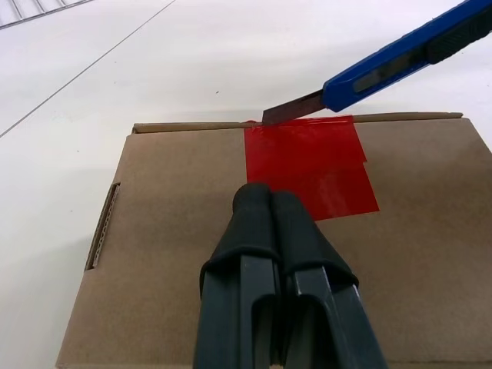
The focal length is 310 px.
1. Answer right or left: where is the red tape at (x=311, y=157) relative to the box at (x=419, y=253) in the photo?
Left
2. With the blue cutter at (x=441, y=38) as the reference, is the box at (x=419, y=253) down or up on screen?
Down
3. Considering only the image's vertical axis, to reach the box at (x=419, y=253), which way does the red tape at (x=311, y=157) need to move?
Down
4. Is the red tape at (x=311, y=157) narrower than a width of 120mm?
Yes
